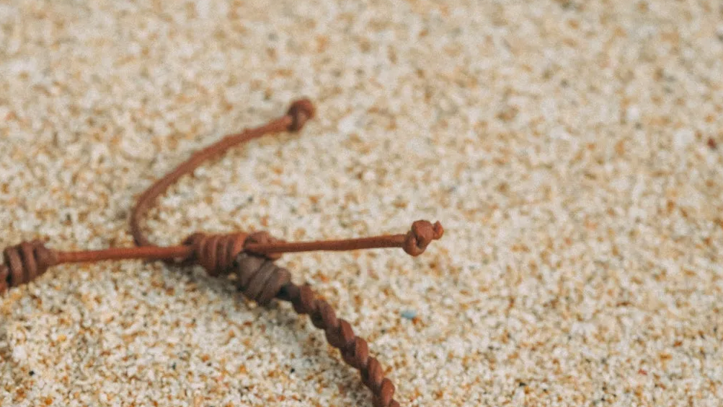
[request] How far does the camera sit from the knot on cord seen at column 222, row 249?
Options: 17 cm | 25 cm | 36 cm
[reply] 25 cm
